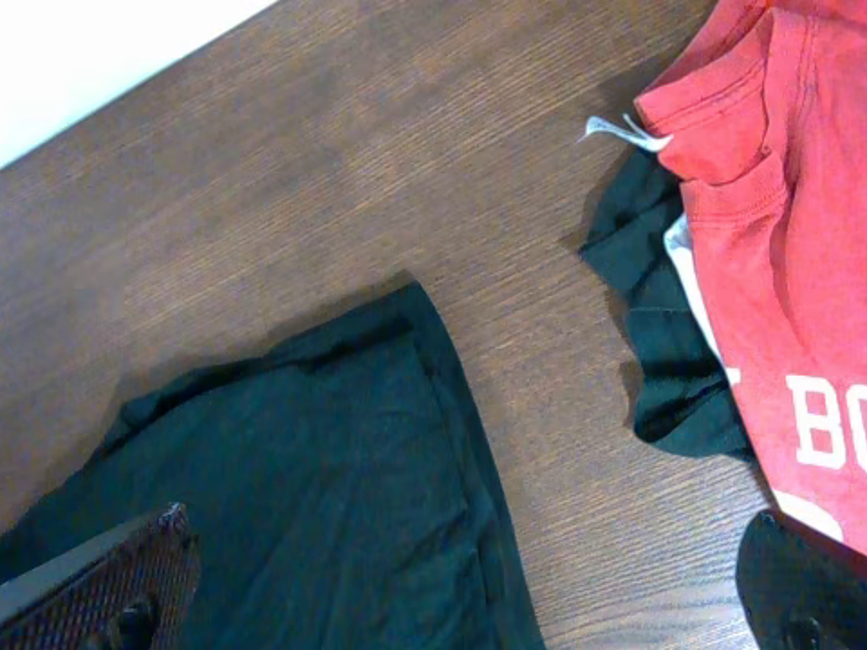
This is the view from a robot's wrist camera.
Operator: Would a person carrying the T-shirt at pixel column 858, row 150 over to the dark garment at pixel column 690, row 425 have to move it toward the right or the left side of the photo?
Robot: Left.
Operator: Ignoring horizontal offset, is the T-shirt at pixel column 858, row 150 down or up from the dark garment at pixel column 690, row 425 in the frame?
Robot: Up.
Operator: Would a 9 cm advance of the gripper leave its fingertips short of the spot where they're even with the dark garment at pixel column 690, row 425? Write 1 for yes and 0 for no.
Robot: 1
